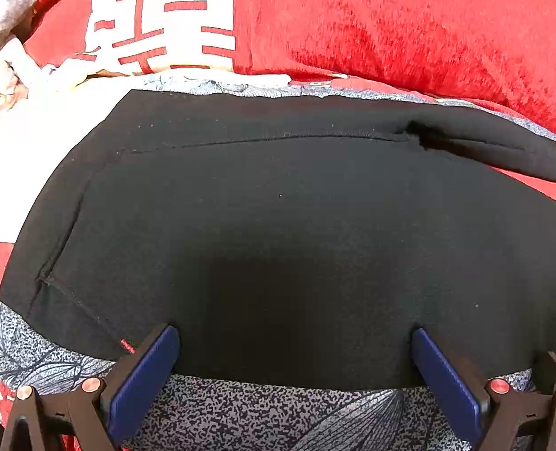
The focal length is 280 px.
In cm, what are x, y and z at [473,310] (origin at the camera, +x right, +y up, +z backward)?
(9.9, -4.2, -11.0)

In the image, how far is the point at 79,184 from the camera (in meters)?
0.17

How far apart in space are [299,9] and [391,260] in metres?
0.39

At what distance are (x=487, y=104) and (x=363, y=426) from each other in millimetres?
490

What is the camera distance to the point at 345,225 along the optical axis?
0.14 m

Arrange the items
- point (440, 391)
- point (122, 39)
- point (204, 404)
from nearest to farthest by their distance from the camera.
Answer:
point (440, 391), point (204, 404), point (122, 39)

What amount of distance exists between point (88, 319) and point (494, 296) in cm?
22.1

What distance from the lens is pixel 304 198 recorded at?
5.83 inches

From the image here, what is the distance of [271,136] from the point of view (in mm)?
176

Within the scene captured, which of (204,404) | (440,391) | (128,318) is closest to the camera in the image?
(440,391)

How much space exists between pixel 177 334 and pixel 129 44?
0.49 metres

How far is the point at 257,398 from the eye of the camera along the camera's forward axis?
9.7 cm

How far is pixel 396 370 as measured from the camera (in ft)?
0.33

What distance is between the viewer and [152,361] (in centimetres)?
8.6

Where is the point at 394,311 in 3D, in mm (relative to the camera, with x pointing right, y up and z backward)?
(53, -39, -115)

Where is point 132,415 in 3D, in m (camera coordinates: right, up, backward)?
(-0.048, -0.059, -0.063)

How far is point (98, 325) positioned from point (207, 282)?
0.221 feet

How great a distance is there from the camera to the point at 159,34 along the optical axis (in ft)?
1.15

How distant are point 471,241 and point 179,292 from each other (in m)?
0.16

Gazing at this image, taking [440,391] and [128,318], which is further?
[128,318]

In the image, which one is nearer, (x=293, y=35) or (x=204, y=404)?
(x=204, y=404)

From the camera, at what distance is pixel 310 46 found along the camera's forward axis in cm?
35.2
